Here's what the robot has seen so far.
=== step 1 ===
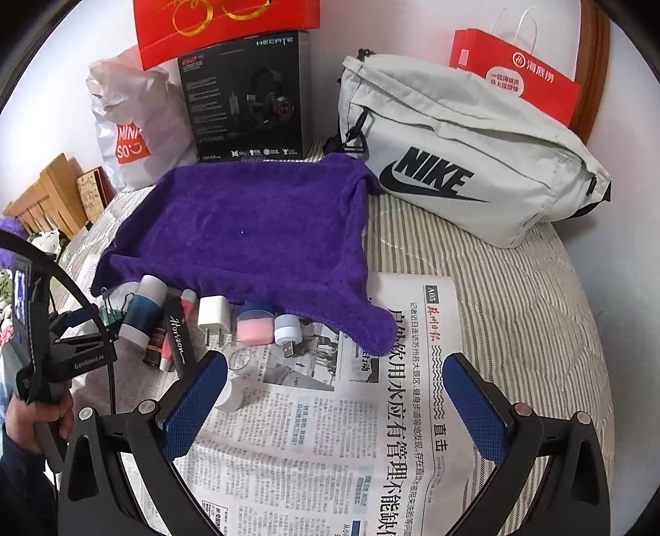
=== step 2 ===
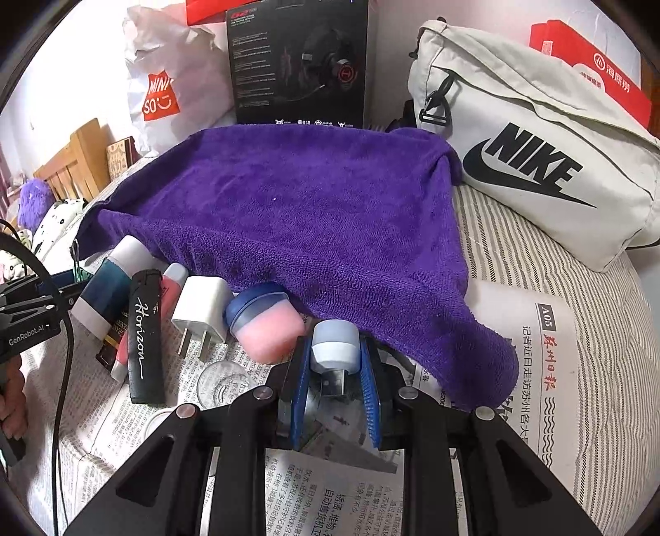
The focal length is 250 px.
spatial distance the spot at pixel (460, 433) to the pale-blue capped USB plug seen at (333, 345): 6.5 centimetres
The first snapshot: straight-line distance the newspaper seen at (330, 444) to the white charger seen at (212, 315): 14.8 centimetres
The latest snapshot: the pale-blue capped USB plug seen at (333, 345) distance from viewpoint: 10.8 centimetres
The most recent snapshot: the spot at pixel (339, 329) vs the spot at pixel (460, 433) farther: the spot at pixel (339, 329)
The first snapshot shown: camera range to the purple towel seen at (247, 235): 29.2 centimetres
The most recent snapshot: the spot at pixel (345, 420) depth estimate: 10.5 centimetres
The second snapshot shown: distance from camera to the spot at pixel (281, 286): 13.4 centimetres
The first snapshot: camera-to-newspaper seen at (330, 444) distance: 16.5 centimetres
